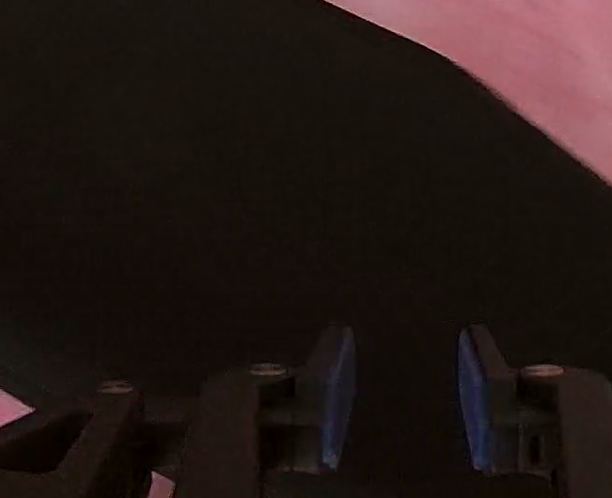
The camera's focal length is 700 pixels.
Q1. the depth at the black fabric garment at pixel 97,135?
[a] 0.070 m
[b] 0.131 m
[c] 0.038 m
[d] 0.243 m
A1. d

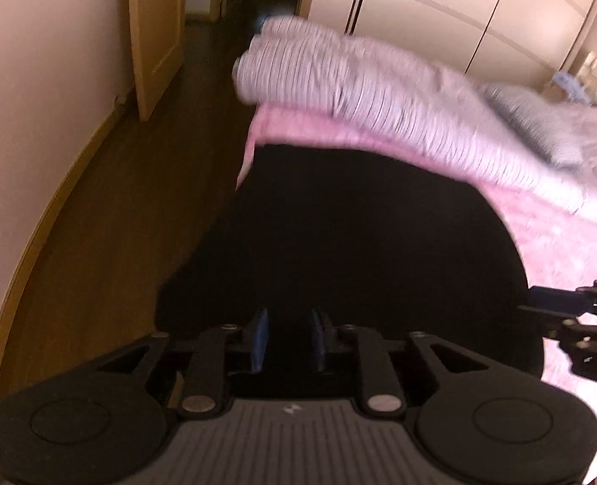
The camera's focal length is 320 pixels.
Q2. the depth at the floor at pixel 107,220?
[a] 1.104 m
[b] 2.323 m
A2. a

